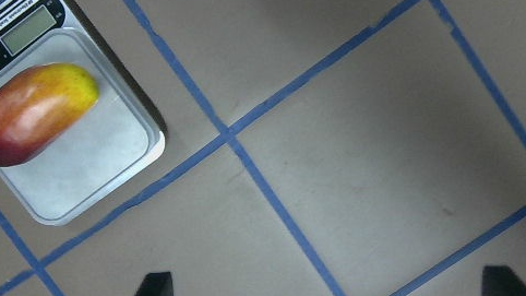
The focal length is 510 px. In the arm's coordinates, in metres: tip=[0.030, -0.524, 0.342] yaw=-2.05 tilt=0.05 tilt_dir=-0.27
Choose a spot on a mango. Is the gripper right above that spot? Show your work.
Mango: pixel (35, 107)
Going straight down, the gripper lands at: (303, 135)
Error right in the picture: about -0.222 m
Error up in the picture: about 0.040 m
Picture right, in the arm's axes = (cos(yaw), sin(yaw)) = (cos(-2.05), sin(-2.05)) = (-0.461, -0.887)
Picture up, in the arm's axes = (-sin(yaw), cos(yaw)) = (0.887, -0.461)
Move = error right * picture right + error up * picture up = -0.222 * (-0.461, -0.887) + 0.040 * (0.887, -0.461) = (0.138, 0.178) m
New position = tip + move = (0.030, -0.524) + (0.138, 0.178) = (0.168, -0.346) m
Distance to move = sqrt(0.138^2 + 0.178^2) = 0.225 m
Lined up (within 0.02 m)? 0.225 >= 0.02, so no
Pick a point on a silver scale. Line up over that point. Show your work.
Silver scale: pixel (35, 28)
Going straight down, the gripper lands at: (303, 135)
Error right in the picture: about -0.251 m
Error up in the picture: about 0.110 m
Picture right, in the arm's axes = (cos(yaw), sin(yaw)) = (cos(-2.05), sin(-2.05)) = (-0.461, -0.887)
Picture up, in the arm's axes = (-sin(yaw), cos(yaw)) = (0.887, -0.461)
Move = error right * picture right + error up * picture up = -0.251 * (-0.461, -0.887) + 0.110 * (0.887, -0.461) = (0.213, 0.172) m
New position = tip + move = (0.030, -0.524) + (0.213, 0.172) = (0.243, -0.352) m
Distance to move = sqrt(0.213^2 + 0.172^2) = 0.274 m
Already lined up (within 0.02 m)? 0.274 >= 0.02, so no
